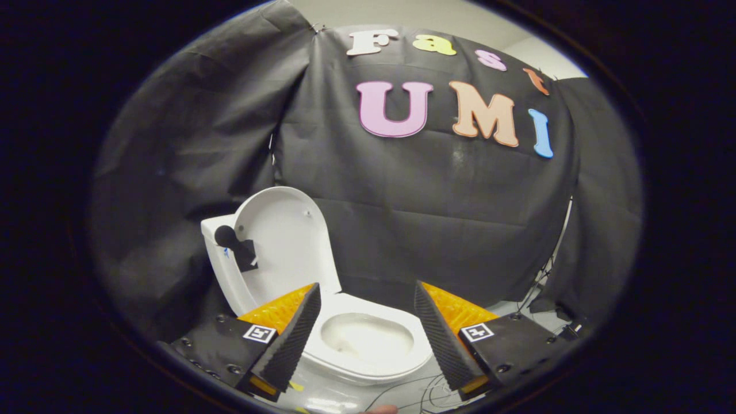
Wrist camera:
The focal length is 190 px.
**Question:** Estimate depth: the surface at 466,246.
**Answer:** 71.8 centimeters

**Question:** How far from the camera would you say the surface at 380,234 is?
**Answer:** 77.2 centimeters

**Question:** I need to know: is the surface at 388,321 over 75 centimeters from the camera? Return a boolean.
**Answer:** false

